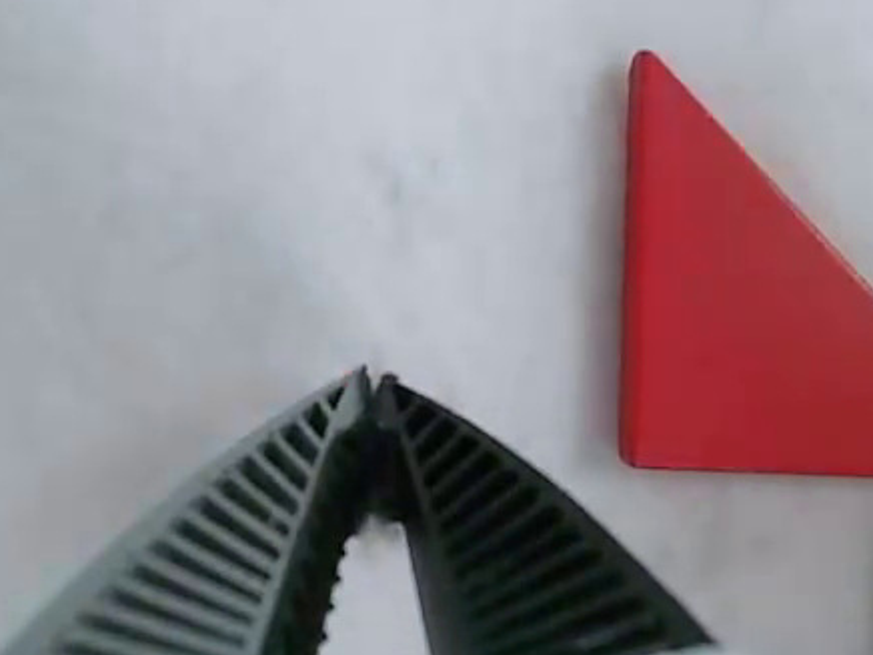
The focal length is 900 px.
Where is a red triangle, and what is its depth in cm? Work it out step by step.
Position in the image: (745, 323)
Edge pixels: (627, 461), (843, 261)
Size in pixels = sqrt((843 - 627)^2 + (461 - 261)^2) = 294 px
True size ≈ 4.6 cm
Depth = focal length * true size / size in pixels = 900 * 4.6 / 294 = 14.1 cm
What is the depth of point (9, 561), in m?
0.140
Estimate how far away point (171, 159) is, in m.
0.146
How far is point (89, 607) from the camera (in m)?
0.085
